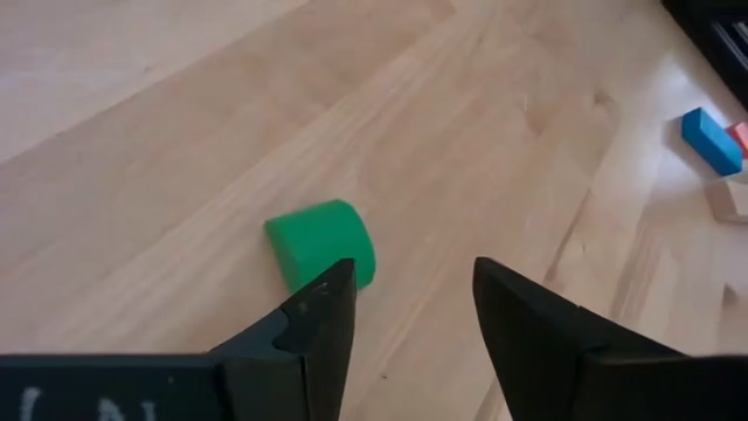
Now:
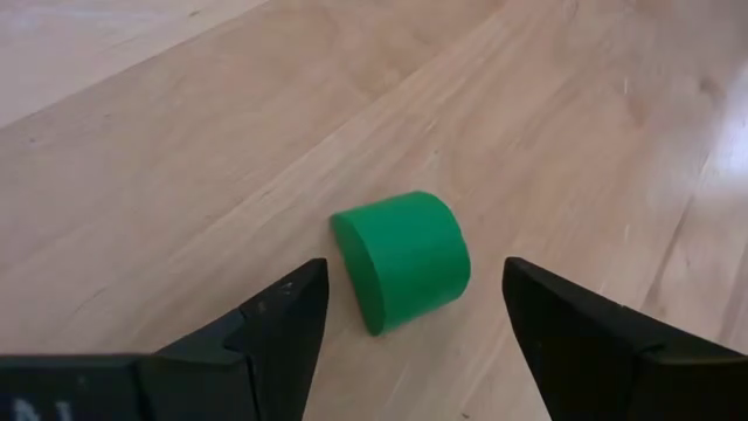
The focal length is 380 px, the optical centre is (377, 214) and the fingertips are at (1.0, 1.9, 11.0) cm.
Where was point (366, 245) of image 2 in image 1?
[292, 247]
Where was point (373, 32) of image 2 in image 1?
[299, 72]
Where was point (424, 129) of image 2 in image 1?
[346, 148]
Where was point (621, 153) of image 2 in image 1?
[521, 160]
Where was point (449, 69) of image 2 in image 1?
[366, 99]
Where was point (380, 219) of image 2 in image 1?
[301, 223]
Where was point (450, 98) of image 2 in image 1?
[368, 122]
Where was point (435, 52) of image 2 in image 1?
[353, 86]
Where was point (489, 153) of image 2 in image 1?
[401, 165]
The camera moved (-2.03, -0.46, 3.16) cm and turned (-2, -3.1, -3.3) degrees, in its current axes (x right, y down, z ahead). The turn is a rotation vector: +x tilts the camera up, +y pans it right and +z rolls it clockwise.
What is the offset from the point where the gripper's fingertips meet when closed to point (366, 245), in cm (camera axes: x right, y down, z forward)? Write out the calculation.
Same point in image 1: (292, 247)
Lens distortion: small
Without the rotation = (292, 247) rotated by (2, 3.1, 3.3) degrees = (312, 229)
Disparity in x = 312 - 366 = -54 px
Pixels from centre = 312 - 377 = -65 px
Depth = (focal length · move right - pixels from centre · move ahead) / disparity = (380 · (-2.03) - (-65) · 3.16) / (-54) = (-771.4 - (-205.4)) / (-54) = -566 / (-54) = 10.5 cm
Right of the camera = (x - centre x) · depth / focal length = (366 - 377) · 10.5 / 380 = -0.3 cm
Down from the camera = (y - centre y) · depth / focal length = (245 - 214) · 10.5 / 380 = 0.9 cm
Offset = (right, down, depth) - fingertips = (-0.3, 0.9, 10.5) - (1.0, 1.9, 11.0) = (-1.3, -1.0, -0.5) cm
If I closed now, would that point be between the fingertips? maybe
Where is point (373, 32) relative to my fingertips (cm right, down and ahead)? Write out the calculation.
Same point in image 1: (299, 72)
Lens distortion: small
Without the rotation = (299, 72) rotated by (2, 3.1, 3.3) degrees = (328, 54)
Disparity in x = 328 - 373 = -45 px
Pixels from centre = 328 - 377 = -49 px
Depth = (focal length · move right - pixels from centre · move ahead) / disparity = (380 · (-2.03) - (-49) · 3.16) / (-45) = (-771.4 - (-154.84)) / (-45) = -616.56 / (-45) = 13.7 cm
Right of the camera = (x - centre x) · depth / focal length = (373 - 377) · 13.7 / 380 = -0.1 cm
Down from the camera = (y - centre y) · depth / focal length = (32 - 214) · 13.7 / 380 = -6.6 cm
Offset = (right, down, depth) - fingertips = (-0.1, -6.6, 13.7) - (1.0, 1.9, 11.0) = (-1.1, -8.5, 2.7) cm
If I closed now, would that point be between the fingertips? no
